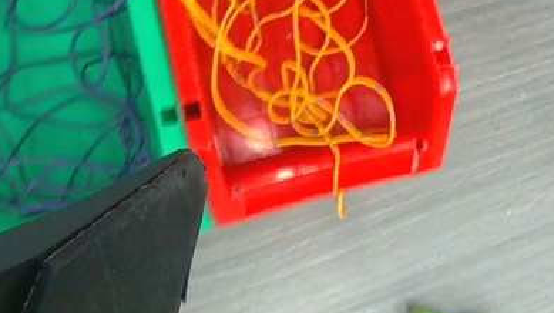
With the spot at (128, 199) set to zero depth, the spot at (419, 130) sits at 18.8 centimetres.
With the spot at (181, 192) set to zero depth, the spot at (533, 282) sits at 22.0 centimetres.
The difference in camera distance, the spot at (73, 151) minus the red bin at (420, 27), is 6.0 centimetres.
The distance from the spot at (73, 151) to the red bin at (420, 27) is 18.6 centimetres.
Seen from the camera, the spot at (423, 209) lies at a depth of 35.4 centimetres.
In this image, the depth of the spot at (463, 275) is roughly 35.7 centimetres.
The spot at (423, 209) and the spot at (533, 282) are 8.3 centimetres apart.
